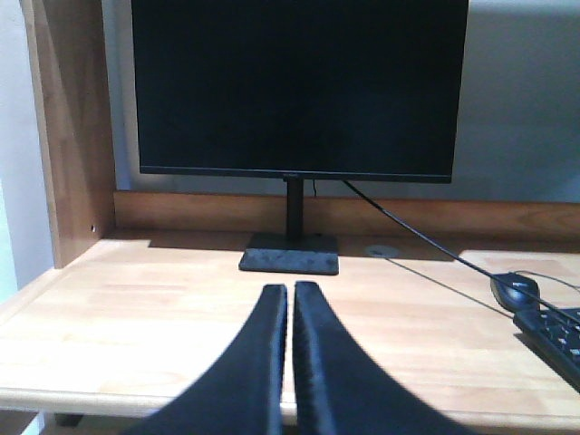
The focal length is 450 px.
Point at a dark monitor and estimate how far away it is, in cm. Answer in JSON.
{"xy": [298, 86], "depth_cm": 73.5}
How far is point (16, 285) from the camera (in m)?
0.756
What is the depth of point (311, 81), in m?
0.732
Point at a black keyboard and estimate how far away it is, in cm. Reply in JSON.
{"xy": [554, 340], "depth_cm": 52.7}
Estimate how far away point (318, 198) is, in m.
0.916
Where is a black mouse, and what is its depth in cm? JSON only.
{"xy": [516, 291], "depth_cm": 63.0}
